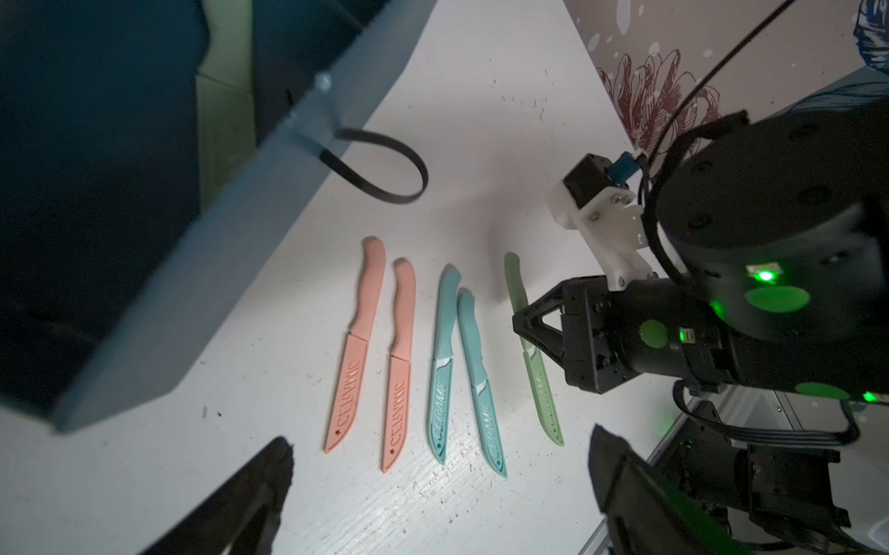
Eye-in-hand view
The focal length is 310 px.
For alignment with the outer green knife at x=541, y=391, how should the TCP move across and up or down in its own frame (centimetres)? right 8.2 / down 11.1
